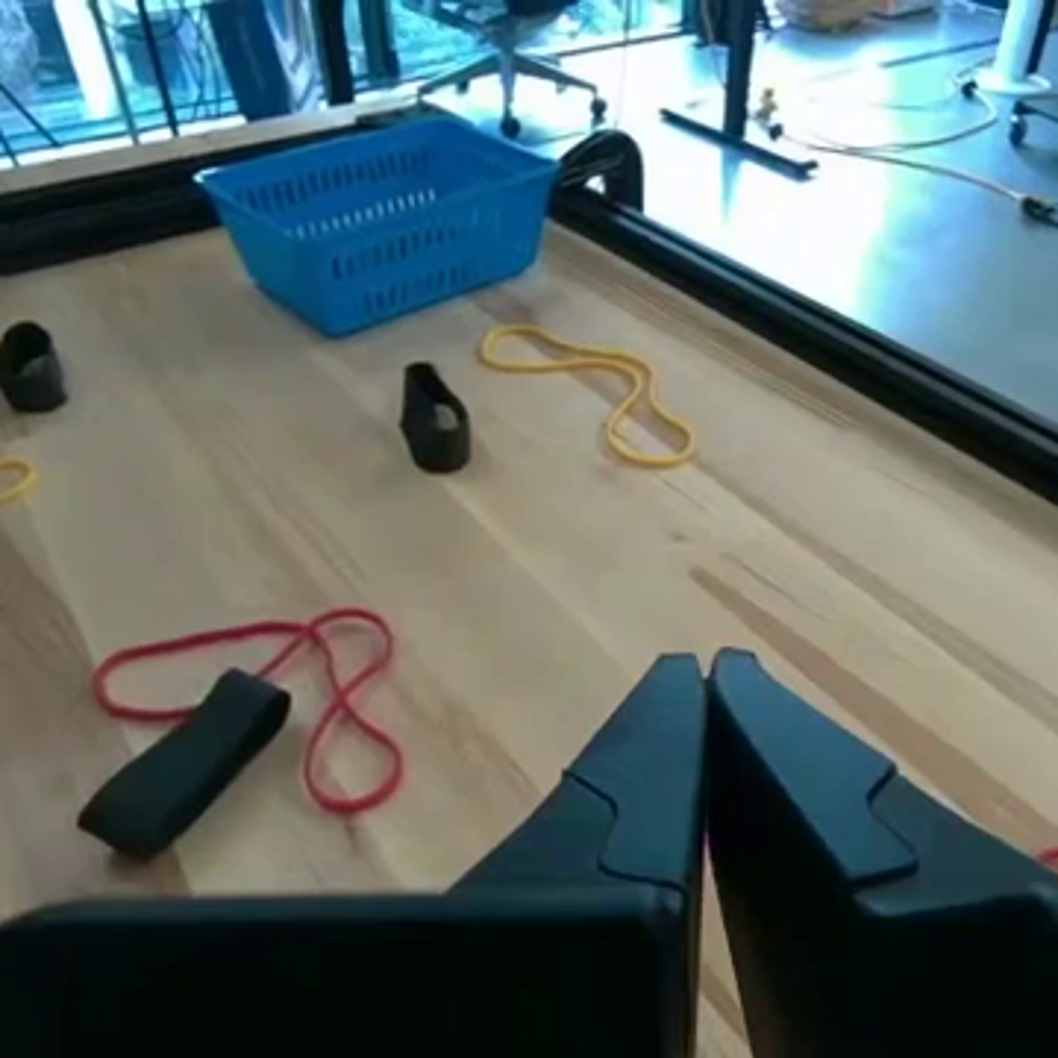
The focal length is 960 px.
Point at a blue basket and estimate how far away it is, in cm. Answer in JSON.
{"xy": [389, 233], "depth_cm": 44.3}
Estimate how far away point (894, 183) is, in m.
2.972
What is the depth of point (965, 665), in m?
0.303
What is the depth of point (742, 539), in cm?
34.9
